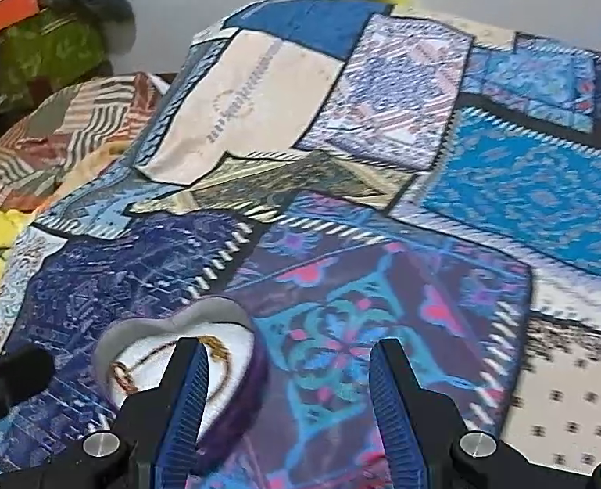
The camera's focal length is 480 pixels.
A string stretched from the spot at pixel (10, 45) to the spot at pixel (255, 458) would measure 60.4 inches.
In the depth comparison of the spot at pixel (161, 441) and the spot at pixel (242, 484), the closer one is the spot at pixel (161, 441).
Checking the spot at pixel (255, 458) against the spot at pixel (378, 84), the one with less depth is the spot at pixel (255, 458).
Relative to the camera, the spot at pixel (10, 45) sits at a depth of 48.9 inches.
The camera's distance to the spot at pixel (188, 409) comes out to 3.9 inches.
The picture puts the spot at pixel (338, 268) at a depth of 12.8 inches.
